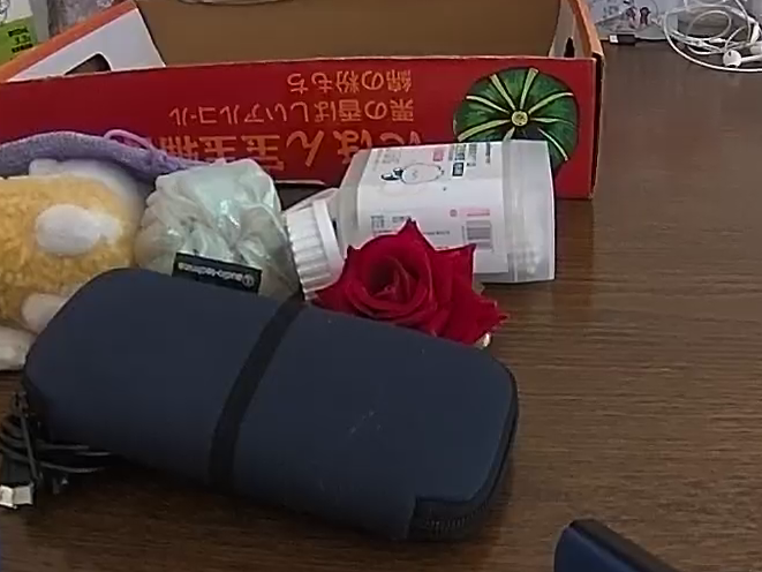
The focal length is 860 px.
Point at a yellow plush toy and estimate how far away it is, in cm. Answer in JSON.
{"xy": [2, 247], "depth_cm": 29.8}
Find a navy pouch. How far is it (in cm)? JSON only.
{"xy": [279, 391], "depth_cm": 22.7}
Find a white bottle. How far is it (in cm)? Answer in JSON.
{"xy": [440, 212], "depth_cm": 31.0}
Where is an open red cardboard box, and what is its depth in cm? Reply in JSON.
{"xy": [279, 103], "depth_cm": 39.7}
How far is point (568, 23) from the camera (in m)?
0.478
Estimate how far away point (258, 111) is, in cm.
40.2
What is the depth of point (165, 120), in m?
0.418
